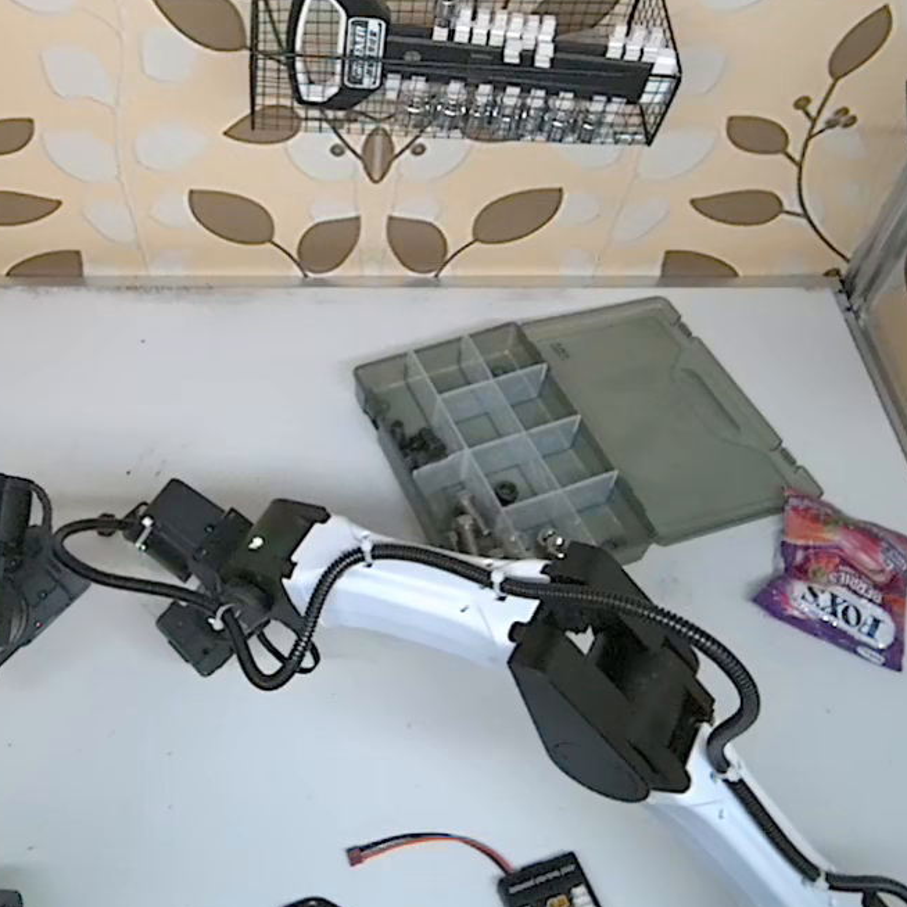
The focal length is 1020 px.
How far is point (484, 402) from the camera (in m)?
1.110
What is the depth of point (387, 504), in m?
1.048
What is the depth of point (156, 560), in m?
0.776
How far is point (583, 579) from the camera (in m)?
0.579
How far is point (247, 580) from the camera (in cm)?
68.8
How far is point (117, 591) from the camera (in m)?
0.726
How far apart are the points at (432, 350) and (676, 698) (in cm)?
56.1
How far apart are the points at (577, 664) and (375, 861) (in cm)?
36.6
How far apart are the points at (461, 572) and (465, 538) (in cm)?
37.9
